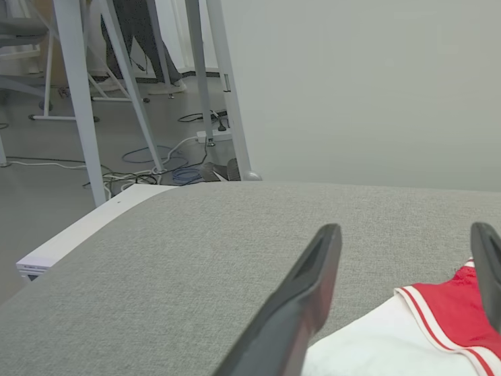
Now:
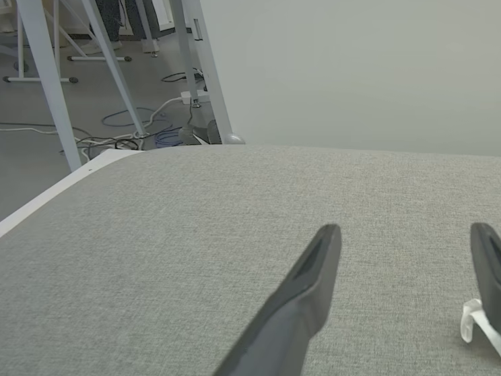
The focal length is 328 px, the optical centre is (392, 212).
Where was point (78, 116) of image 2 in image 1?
[100, 153]
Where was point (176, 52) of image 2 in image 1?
[194, 94]
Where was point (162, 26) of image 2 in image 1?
[179, 70]
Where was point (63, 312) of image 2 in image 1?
[137, 309]
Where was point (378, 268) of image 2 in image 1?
[383, 277]
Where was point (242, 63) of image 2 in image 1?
[264, 111]
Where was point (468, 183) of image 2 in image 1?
[456, 213]
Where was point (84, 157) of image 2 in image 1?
[106, 191]
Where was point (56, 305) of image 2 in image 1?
[130, 304]
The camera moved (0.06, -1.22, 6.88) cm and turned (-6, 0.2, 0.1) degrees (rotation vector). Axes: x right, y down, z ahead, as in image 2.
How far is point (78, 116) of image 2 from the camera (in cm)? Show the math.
Same point in image 1: (100, 153)
Lens distortion: too large to triangulate
Depth: about 133.5 cm
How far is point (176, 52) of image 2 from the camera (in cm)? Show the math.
Same point in image 1: (194, 94)
Lens distortion: too large to triangulate
Depth: about 219.9 cm
